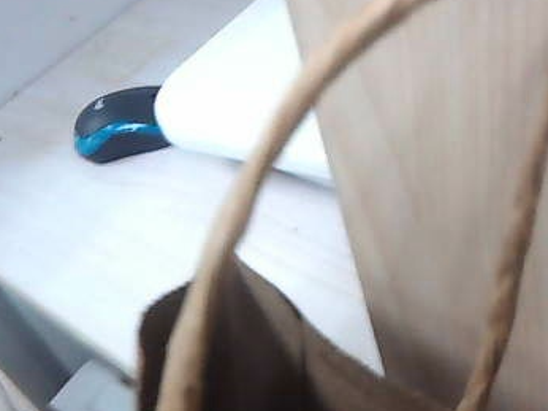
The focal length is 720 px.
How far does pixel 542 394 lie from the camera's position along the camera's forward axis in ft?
0.510

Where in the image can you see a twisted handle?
[182, 389]

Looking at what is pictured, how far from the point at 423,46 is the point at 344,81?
0.021 m

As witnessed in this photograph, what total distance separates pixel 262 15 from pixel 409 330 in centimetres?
40.2

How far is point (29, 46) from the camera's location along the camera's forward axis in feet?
2.176

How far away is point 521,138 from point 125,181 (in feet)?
1.463

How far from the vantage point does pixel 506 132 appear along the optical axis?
0.115m

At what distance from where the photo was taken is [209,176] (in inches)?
20.06

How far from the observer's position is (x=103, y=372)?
74.8 cm

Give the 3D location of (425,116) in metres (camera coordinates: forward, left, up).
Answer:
(0.125, -0.026, 0.015)

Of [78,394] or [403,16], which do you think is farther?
[78,394]

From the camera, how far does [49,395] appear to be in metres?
0.794

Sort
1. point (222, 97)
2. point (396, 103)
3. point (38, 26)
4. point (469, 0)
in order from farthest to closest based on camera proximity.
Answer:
point (38, 26) → point (222, 97) → point (396, 103) → point (469, 0)

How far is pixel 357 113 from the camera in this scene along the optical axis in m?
0.136

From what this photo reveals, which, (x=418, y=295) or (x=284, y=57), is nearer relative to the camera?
(x=418, y=295)

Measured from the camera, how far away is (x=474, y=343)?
0.159m

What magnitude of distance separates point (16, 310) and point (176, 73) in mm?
350

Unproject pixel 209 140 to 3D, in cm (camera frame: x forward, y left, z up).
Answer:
(45.7, 4.1, 4.1)

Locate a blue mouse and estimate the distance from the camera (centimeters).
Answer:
[121,127], 53.5 centimeters
